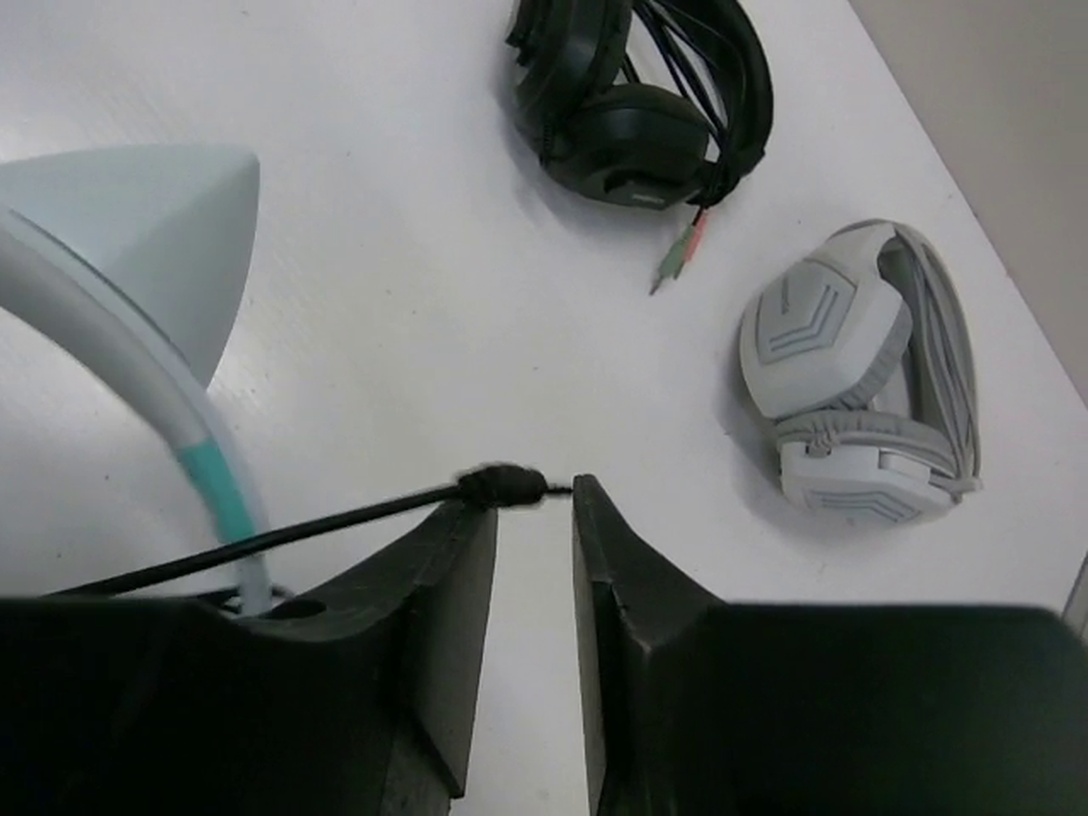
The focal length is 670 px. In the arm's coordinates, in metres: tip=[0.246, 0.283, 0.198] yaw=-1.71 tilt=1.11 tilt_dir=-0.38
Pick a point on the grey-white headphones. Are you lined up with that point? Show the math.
Grey-white headphones: at (855, 344)
Going straight down, the gripper lands at: (375, 507)
Offset right in the image ≈ 0.227 m
Offset up in the image ≈ 0.087 m
Image right, in the arm's axes = (cos(yaw), sin(yaw)) = (cos(-1.71), sin(-1.71)) = (-0.139, -0.990)
Image up, in the arm's axes = (-sin(yaw), cos(yaw)) = (0.990, -0.139)
Move = offset right × image right + offset up × image up = 0.227 × (-0.139, -0.990) + 0.087 × (0.990, -0.139) = (0.055, -0.237) m
New position = tip + move = (0.246, 0.283) + (0.055, -0.237) = (0.301, 0.046) m
Length of the move = √(0.055² + (-0.237)²) = 0.243 m
Lined up (within 0.02 m)? 0.243 ≥ 0.02, so no
